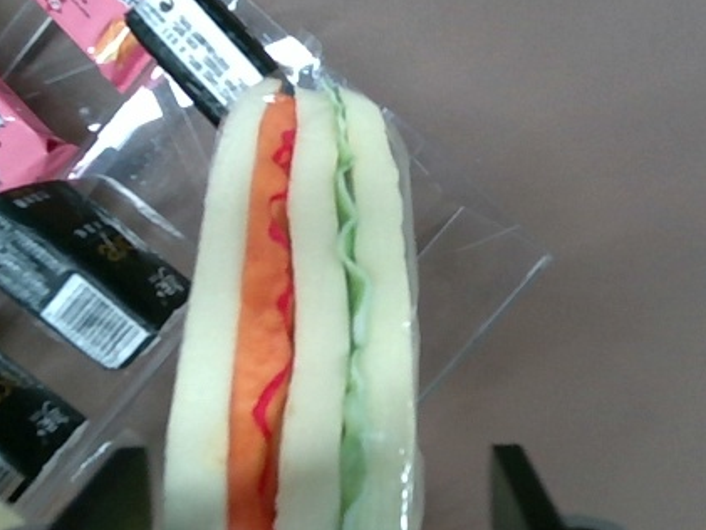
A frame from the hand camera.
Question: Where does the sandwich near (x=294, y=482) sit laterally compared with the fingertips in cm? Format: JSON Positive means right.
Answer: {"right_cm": -0.4}

